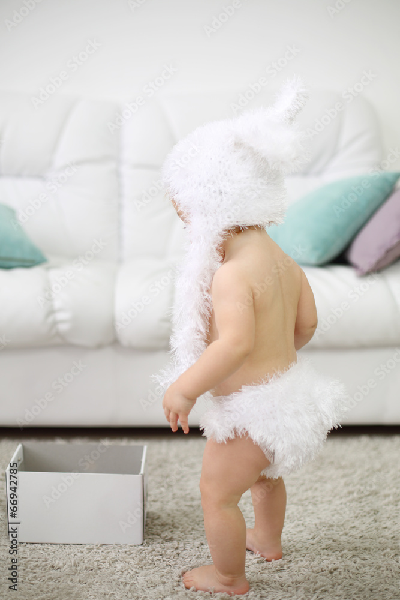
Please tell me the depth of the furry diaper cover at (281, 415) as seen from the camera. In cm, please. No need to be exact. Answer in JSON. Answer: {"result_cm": 102}
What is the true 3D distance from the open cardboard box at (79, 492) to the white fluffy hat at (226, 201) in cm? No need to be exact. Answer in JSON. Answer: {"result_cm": 52}
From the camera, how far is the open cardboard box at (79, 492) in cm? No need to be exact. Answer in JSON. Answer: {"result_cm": 115}
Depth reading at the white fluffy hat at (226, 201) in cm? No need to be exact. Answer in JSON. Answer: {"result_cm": 101}
